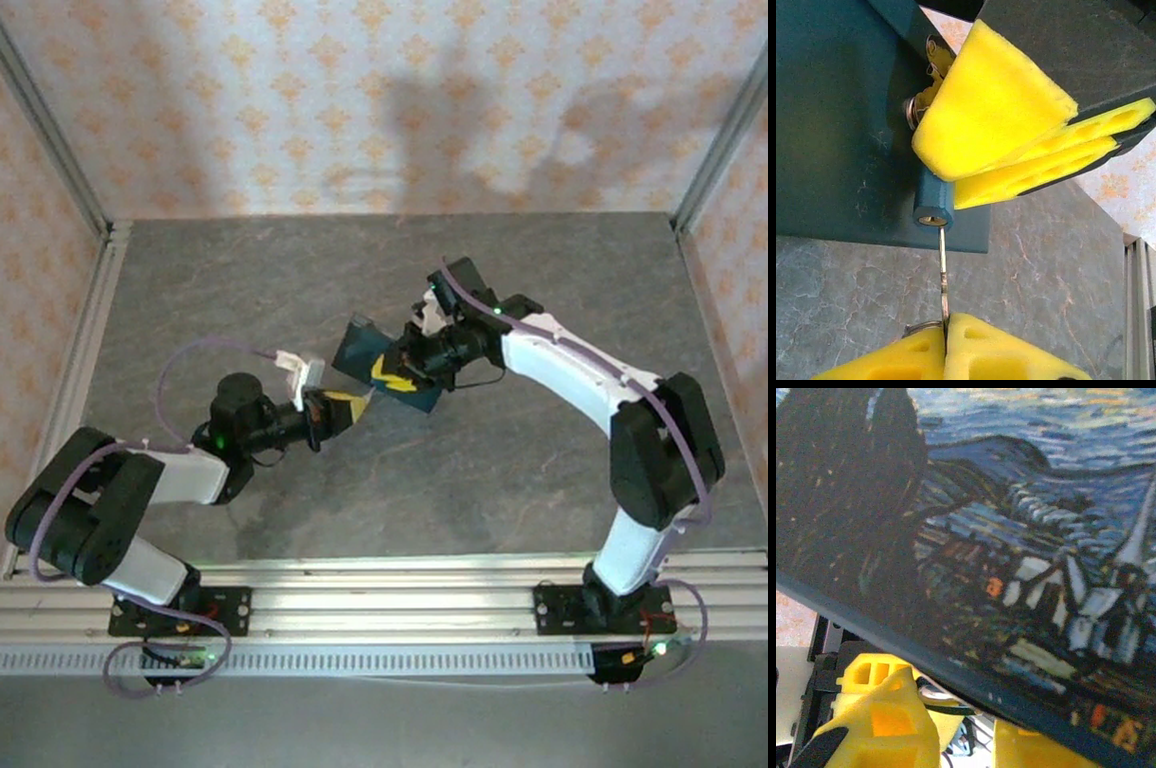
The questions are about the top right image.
Q: Which of the two, the little teal barrel @ (933, 205) or the surface at (800, 317), is further from the camera?
A: The surface at (800, 317) is further away.
Q: Give me the range from the camera to the surface at (788, 307).
A: Estimated at 198 mm.
Q: Which is nearer to the camera, would you say: the surface at (884, 230) or the surface at (1049, 324)?
A: It looks like the surface at (884, 230) is nearer.
Q: What's the distance from my viewpoint to the surface at (960, 375)?
A: It's about 64 mm away.
Q: Which is the far one, the surface at (872, 366) or the surface at (1107, 276)?
A: It would be the surface at (1107, 276).
